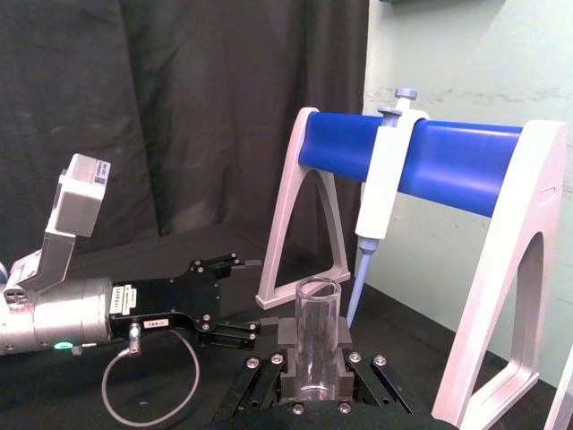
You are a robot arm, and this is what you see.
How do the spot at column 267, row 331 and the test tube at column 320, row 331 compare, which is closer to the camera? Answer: the test tube at column 320, row 331
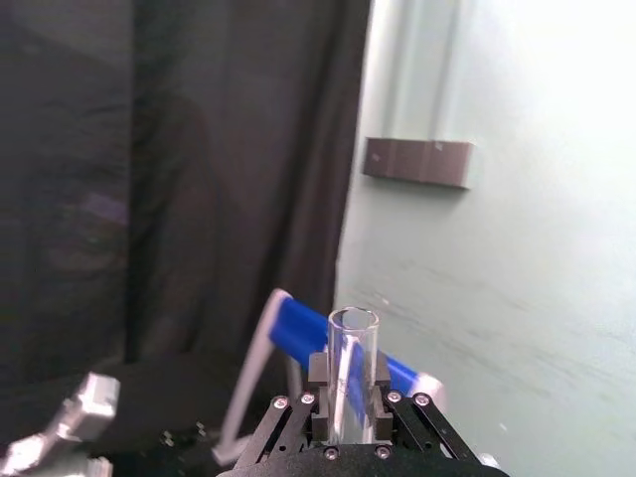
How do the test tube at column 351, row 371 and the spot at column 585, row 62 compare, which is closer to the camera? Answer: the test tube at column 351, row 371
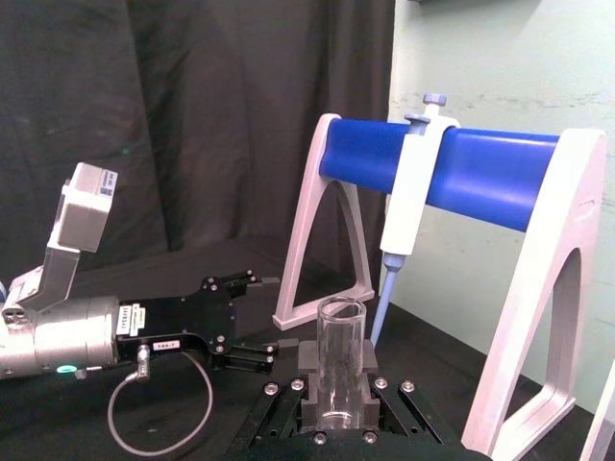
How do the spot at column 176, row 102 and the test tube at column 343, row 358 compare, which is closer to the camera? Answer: the test tube at column 343, row 358
